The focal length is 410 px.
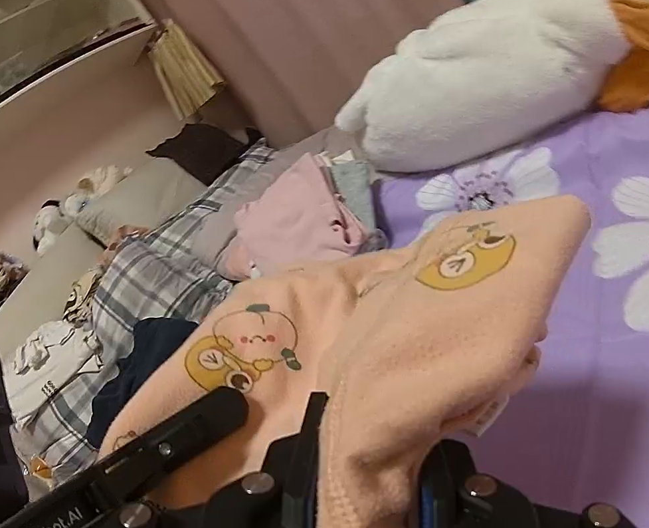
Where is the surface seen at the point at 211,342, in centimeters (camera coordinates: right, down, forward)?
(-4.9, 3.3, 17.0)

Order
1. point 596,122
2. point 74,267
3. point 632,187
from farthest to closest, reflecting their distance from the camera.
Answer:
point 74,267, point 596,122, point 632,187

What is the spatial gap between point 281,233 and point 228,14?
1.25m

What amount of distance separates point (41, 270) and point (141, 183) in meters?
0.49

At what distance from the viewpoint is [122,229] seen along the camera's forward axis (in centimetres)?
121.0

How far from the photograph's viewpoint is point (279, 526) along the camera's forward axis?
7.1cm

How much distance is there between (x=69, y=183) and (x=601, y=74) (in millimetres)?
1682

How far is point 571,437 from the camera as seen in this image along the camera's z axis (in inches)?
8.34

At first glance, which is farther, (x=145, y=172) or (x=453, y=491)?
(x=145, y=172)

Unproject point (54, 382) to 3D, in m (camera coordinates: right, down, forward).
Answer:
(-0.652, 0.257, 0.783)

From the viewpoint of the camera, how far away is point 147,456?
12.1 centimetres

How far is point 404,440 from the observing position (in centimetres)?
8.1

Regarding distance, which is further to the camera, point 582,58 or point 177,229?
point 177,229

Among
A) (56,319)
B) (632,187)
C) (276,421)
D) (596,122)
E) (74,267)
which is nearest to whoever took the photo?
(276,421)

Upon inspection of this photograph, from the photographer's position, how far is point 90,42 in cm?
130.3

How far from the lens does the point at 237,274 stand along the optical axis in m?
0.94

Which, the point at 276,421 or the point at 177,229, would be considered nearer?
the point at 276,421

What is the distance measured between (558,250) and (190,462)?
0.15 m

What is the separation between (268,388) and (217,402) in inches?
0.94

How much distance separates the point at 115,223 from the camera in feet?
4.18

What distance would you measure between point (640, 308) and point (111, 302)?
41.67 inches

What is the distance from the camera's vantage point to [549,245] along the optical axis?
0.346 ft

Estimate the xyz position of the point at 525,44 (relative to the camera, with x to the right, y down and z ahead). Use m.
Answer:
(0.227, -0.270, 0.393)
